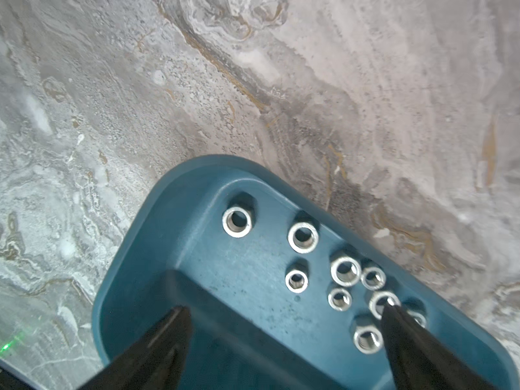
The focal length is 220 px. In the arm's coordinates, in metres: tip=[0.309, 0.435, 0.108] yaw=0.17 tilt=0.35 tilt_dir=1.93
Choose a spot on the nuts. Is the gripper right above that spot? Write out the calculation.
Nuts: pixel (302, 236)
Going straight down, the gripper lands at: (296, 247)
Offset right in the picture ≈ 0.005 m
Offset up in the picture ≈ 0.005 m
Picture right, in the arm's axes = (cos(yaw), sin(yaw)) = (cos(0.17), sin(0.17)) = (0.986, 0.169)
Picture up, in the arm's axes = (-sin(yaw), cos(yaw)) = (-0.169, 0.986)
Move = offset right * picture right + offset up * picture up = 0.005 * (0.986, 0.169) + 0.005 * (-0.169, 0.986) = (0.004, 0.006) m
New position = tip + move = (0.309, 0.435) + (0.004, 0.006) = (0.313, 0.441) m
Distance to move = sqrt(0.004^2 + 0.006^2) = 0.007 m
Lined up (within 0.02 m)? 0.007 < 0.02, so yes
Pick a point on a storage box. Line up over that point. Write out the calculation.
Storage box: pixel (130, 236)
Going straight down, the gripper lands at: (296, 247)
Offset right in the picture ≈ -0.091 m
Offset up in the picture ≈ 0.023 m
Picture right, in the arm's axes = (cos(yaw), sin(yaw)) = (cos(0.17), sin(0.17)) = (0.986, 0.169)
Picture up, in the arm's axes = (-sin(yaw), cos(yaw)) = (-0.169, 0.986)
Move = offset right * picture right + offset up * picture up = -0.091 * (0.986, 0.169) + 0.023 * (-0.169, 0.986) = (-0.094, 0.007) m
New position = tip + move = (0.309, 0.435) + (-0.094, 0.007) = (0.215, 0.442) m
Distance to move = sqrt((-0.094)^2 + 0.007^2) = 0.094 m
Already lined up (within 0.02 m)? 0.094 >= 0.02, so no
